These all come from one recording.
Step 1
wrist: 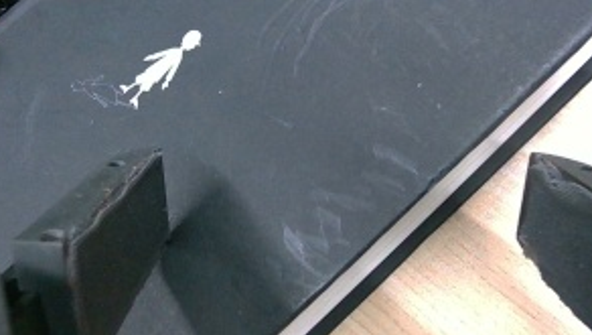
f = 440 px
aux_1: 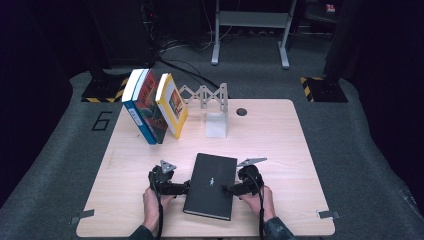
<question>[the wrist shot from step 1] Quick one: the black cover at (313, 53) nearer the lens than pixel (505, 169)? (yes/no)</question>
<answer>Yes</answer>
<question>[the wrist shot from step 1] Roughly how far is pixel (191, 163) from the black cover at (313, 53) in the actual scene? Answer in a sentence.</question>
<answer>The black cover at (313, 53) lies at a distance from pixel (191, 163) of about 3.9 cm.</answer>
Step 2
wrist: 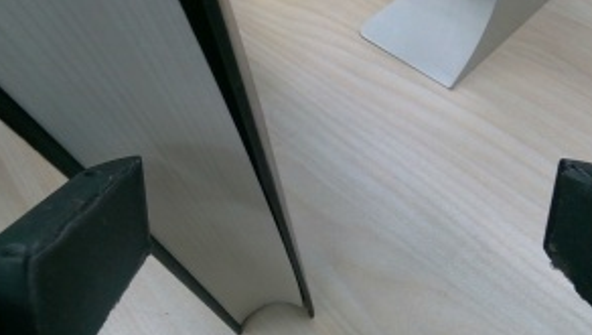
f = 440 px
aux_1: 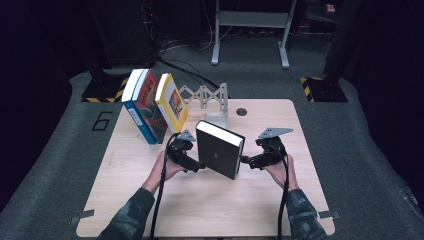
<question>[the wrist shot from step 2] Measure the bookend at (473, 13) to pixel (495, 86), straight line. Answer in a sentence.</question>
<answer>The distance from the bookend at (473, 13) to pixel (495, 86) is 6.9 cm.</answer>
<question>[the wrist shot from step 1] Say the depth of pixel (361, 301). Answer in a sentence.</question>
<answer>The image puts pixel (361, 301) at a depth of 11.9 cm.</answer>
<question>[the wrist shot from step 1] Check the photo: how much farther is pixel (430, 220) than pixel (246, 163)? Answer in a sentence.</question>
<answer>The distance from the camera to pixel (430, 220) exceeds that to pixel (246, 163) by 2.1 cm.</answer>
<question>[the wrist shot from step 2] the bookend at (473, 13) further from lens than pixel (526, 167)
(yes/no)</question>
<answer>Yes</answer>
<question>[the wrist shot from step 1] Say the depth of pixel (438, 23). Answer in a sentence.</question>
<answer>Along the camera's viewing axis, pixel (438, 23) is 8.8 cm out.</answer>
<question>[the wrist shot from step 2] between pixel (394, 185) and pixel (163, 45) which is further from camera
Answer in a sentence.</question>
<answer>Of pixel (394, 185) and pixel (163, 45), the one sitting further away is pixel (394, 185).</answer>
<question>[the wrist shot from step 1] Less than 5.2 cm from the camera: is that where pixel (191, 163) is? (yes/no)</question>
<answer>No</answer>
